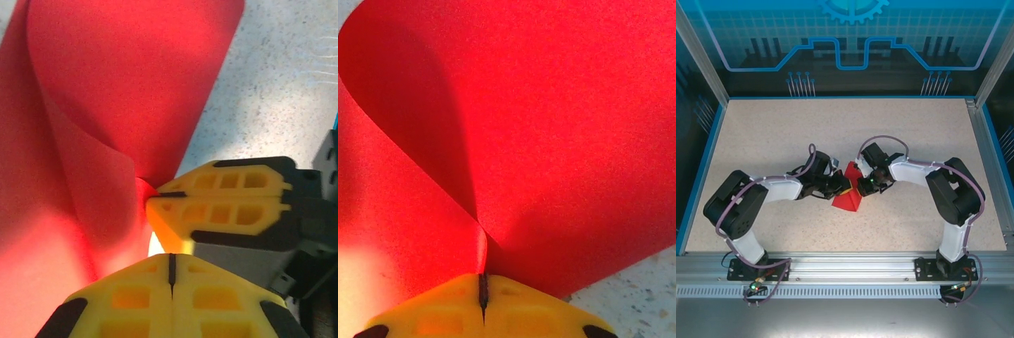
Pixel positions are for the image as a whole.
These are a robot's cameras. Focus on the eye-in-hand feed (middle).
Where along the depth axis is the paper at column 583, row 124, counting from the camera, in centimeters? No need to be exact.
8 centimeters
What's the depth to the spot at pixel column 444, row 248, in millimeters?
90 millimeters
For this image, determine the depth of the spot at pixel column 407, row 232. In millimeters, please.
92 millimeters
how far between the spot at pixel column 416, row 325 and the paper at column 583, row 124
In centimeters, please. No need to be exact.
6 centimeters
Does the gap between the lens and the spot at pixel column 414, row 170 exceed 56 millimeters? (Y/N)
Y
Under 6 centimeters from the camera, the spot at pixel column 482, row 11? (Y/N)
N
